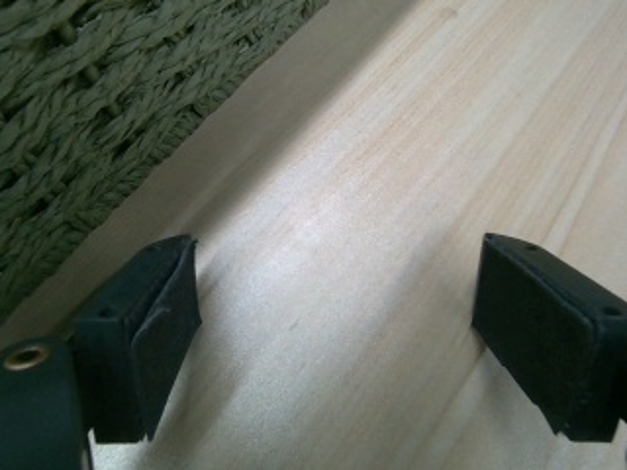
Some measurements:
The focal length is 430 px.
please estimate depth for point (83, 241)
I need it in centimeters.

10.9 cm

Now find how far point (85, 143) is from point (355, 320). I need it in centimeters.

7.5 cm

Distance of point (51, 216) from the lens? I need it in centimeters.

9.7 cm

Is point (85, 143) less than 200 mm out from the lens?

yes

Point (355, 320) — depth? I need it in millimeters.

105 mm

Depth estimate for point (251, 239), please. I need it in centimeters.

11.2 cm

